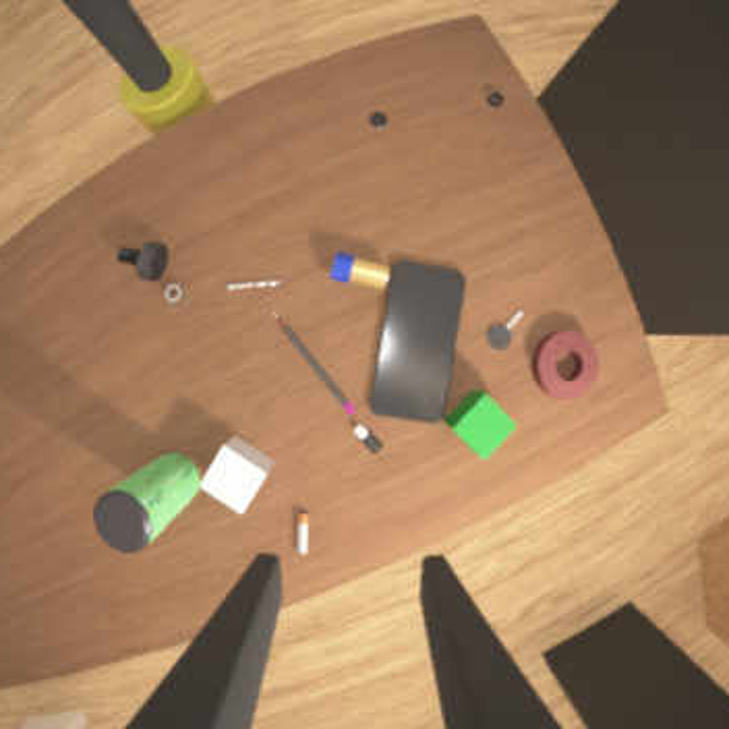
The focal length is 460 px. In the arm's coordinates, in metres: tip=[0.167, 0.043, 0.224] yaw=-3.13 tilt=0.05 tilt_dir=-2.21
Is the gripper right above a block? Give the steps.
Block: at (237, 473)
Where the gripper would land: (348, 418)
Error right in the picture ≈ -0.100 m
Error up in the picture ≈ -0.044 m
Picture right, in the arm's axes = (cos(yaw), sin(yaw)) = (cos(-3.13), sin(-3.13)) = (-1.000, -0.012)
Picture up, in the arm's axes = (-sin(yaw), cos(yaw)) = (0.012, -1.000)
Move = error right × picture right + error up × picture up = -0.100 × (-1.000, -0.012) + (-0.044) × (0.012, -1.000) = (0.099, 0.045) m
Target = tip + move = (0.167, 0.043) + (0.099, 0.045) = (0.266, 0.088) m
Length of the move = √(0.099² + 0.045²) = 0.109 m
Lined up (within 0.02 m)? 0.109 ≥ 0.02, so no
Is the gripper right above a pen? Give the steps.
Pen: at (315, 367)
Where the gripper would land: (348, 418)
Error right in the picture ≈ -0.030 m
Error up in the picture ≈ 0.049 m
Picture right, in the arm's axes = (cos(yaw), sin(yaw)) = (cos(-3.13), sin(-3.13)) = (-1.000, -0.012)
Picture up, in the arm's axes = (-sin(yaw), cos(yaw)) = (0.012, -1.000)
Move = error right × picture right + error up × picture up = -0.030 × (-1.000, -0.012) + 0.049 × (0.012, -1.000) = (0.031, -0.049) m
Target = tip + move = (0.167, 0.043) + (0.031, -0.049) = (0.198, -0.006) m
Length of the move = √(0.031² + (-0.049)²) = 0.058 m
Lined up (within 0.02 m)? 0.058 ≥ 0.02, so no
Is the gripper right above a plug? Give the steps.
Plug: at (369, 440)
Where the gripper would land: (348, 418)
Error right in the picture ≈ 0.021 m
Error up in the picture ≈ -0.019 m
Picture right, in the arm's axes = (cos(yaw), sin(yaw)) = (cos(-3.13), sin(-3.13)) = (-1.000, -0.012)
Picture up, in the arm's axes = (-sin(yaw), cos(yaw)) = (0.012, -1.000)
Move = error right × picture right + error up × picture up = 0.021 × (-1.000, -0.012) + (-0.019) × (0.012, -1.000) = (-0.021, 0.019) m
Target = tip + move = (0.167, 0.043) + (-0.021, 0.019) = (0.146, 0.062) m
Length of the move = √((-0.021)² + 0.019²) = 0.028 m
Lined up (within 0.02 m)? 0.028 ≥ 0.02, so no
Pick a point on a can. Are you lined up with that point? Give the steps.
Can: at (146, 502)
Where the gripper would land: (348, 418)
Error right in the picture ≈ -0.156 m
Error up in the picture ≈ -0.048 m
Picture right, in the arm's axes = (cos(yaw), sin(yaw)) = (cos(-3.13), sin(-3.13)) = (-1.000, -0.012)
Picture up, in the arm's axes = (-sin(yaw), cos(yaw)) = (0.012, -1.000)
Move = error right × picture right + error up × picture up = -0.156 × (-1.000, -0.012) + (-0.048) × (0.012, -1.000) = (0.155, 0.050) m
Target = tip + move = (0.167, 0.043) + (0.155, 0.050) = (0.322, 0.093) m
Length of the move = √(0.155² + 0.050²) = 0.163 m
Lined up (within 0.02 m)? 0.163 ≥ 0.02, so no
